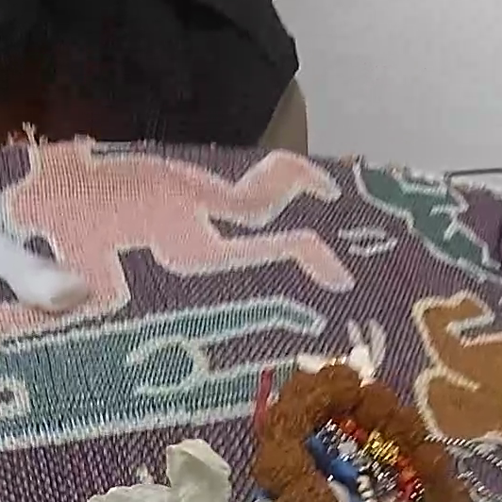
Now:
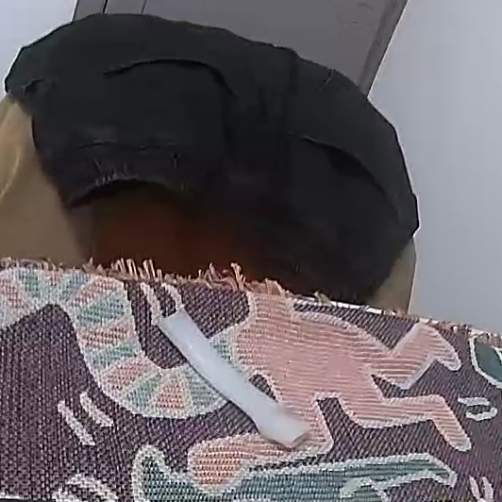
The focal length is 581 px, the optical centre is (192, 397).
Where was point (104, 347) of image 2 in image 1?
out of view
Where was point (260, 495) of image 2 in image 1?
[3, 375]
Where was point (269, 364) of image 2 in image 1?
[53, 222]
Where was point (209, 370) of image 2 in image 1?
out of view
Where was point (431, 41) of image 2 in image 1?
out of view
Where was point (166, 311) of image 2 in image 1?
out of view
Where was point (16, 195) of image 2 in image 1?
out of view
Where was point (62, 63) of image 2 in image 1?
out of view
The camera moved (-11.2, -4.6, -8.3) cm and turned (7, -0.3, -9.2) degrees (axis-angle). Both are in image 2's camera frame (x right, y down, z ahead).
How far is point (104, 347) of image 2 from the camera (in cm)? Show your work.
Same point in image 1: out of view, so can't triangulate
Estimated depth: about 35.8 cm
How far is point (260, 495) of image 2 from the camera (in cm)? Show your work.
Same point in image 1: (3, 375)
Lens distortion: too large to triangulate
Estimated depth: about 31.0 cm
